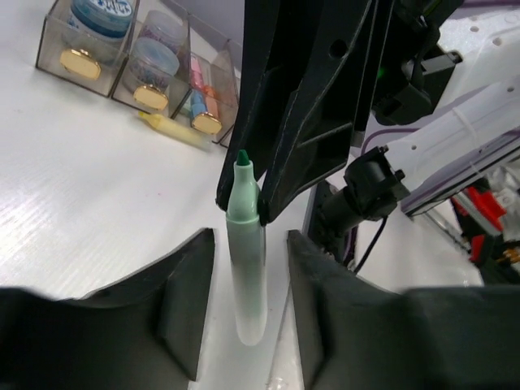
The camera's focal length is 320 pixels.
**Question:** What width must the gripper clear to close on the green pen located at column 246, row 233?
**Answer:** Around 1.5 centimeters across.

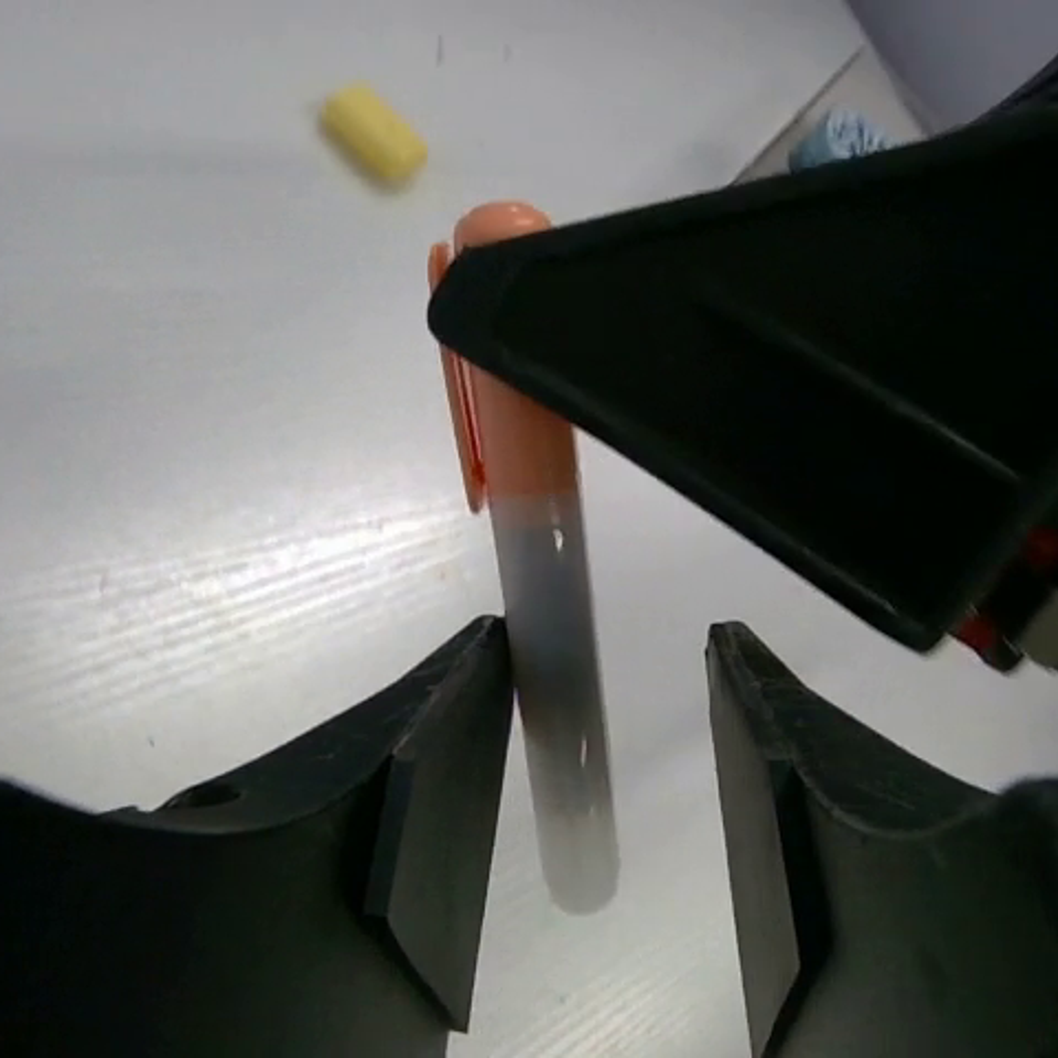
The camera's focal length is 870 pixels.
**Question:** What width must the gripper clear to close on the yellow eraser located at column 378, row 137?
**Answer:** Around 2.5 centimeters across.

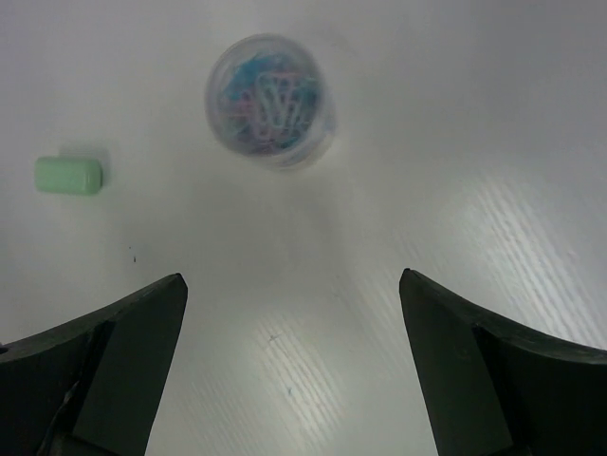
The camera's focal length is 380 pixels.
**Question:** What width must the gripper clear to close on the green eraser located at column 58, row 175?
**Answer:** Around 2.3 centimeters across.

